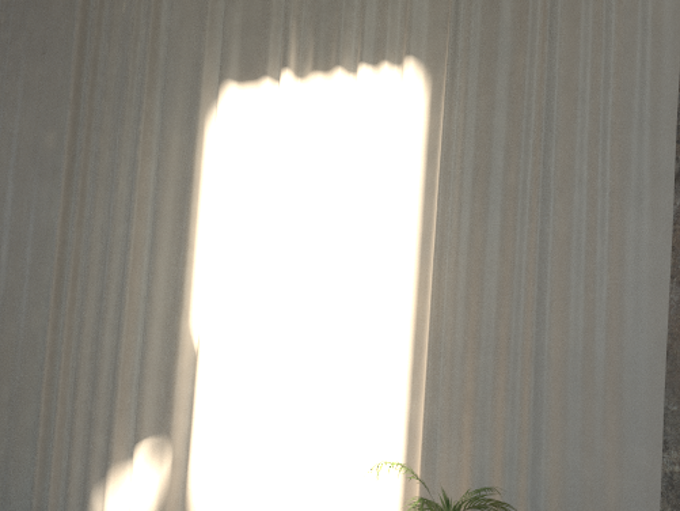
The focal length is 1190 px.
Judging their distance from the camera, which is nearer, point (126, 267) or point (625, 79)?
point (625, 79)

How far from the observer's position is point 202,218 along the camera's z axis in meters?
9.68

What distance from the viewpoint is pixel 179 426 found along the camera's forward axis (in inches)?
367

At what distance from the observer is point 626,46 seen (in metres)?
8.33

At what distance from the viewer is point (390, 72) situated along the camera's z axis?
9.15m

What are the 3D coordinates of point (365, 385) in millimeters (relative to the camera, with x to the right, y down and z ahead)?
(188, 939, 8635)

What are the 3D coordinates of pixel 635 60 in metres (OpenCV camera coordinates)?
(1.95, -1.26, 8.27)

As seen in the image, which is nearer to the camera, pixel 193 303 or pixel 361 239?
pixel 361 239

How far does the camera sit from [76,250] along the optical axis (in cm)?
1014

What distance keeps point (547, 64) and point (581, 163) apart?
0.76 meters

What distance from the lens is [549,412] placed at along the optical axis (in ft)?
26.3

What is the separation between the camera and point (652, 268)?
7.93 meters

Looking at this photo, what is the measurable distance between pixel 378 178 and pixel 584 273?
174 cm

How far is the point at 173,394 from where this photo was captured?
9.35 metres

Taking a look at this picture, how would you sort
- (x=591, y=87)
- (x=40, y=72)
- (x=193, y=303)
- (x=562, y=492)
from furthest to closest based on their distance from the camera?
(x=40, y=72)
(x=193, y=303)
(x=591, y=87)
(x=562, y=492)

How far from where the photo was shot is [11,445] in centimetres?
1004

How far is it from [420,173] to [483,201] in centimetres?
58

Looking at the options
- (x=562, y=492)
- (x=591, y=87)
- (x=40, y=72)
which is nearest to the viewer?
(x=562, y=492)

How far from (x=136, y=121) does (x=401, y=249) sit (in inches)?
111

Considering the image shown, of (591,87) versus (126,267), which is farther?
(126,267)

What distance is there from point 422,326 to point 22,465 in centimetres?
381

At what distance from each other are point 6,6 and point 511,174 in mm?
5275

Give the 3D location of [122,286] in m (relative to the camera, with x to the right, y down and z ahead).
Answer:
(-1.79, 0.25, 9.83)
